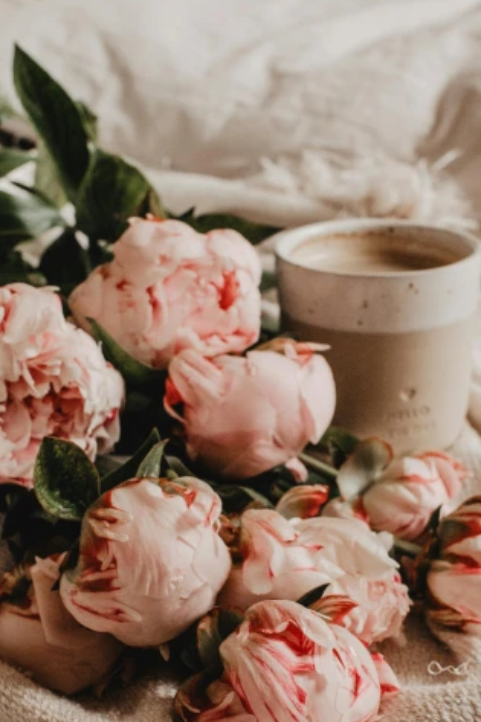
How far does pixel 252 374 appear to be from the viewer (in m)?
0.40

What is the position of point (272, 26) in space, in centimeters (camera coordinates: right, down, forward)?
(3, -32, 100)

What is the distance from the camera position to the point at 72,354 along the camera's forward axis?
373 mm

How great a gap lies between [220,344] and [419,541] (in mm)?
122

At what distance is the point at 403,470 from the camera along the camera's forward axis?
0.43 meters

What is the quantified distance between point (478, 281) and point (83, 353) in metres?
0.24

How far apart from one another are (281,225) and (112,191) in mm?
254

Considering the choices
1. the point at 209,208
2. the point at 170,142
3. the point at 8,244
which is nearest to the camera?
the point at 8,244

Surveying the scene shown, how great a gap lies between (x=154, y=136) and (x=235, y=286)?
522 mm

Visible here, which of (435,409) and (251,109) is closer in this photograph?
(435,409)

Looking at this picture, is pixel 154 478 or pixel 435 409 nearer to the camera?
pixel 154 478

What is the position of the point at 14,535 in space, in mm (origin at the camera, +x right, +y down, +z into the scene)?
(-94, 72, 417)

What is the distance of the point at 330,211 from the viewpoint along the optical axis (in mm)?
758

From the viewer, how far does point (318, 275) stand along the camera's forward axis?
1.64 feet

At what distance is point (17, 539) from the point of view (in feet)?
1.36

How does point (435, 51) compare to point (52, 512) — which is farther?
point (435, 51)

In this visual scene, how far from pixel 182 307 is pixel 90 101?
571 mm

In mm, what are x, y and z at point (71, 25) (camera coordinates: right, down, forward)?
(-158, -311, 973)

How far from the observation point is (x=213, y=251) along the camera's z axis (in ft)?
1.45

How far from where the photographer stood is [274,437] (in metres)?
0.40

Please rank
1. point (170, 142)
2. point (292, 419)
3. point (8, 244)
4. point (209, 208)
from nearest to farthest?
point (292, 419)
point (8, 244)
point (209, 208)
point (170, 142)

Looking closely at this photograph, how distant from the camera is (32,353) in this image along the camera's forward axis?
366mm

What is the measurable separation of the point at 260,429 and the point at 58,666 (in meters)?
0.12
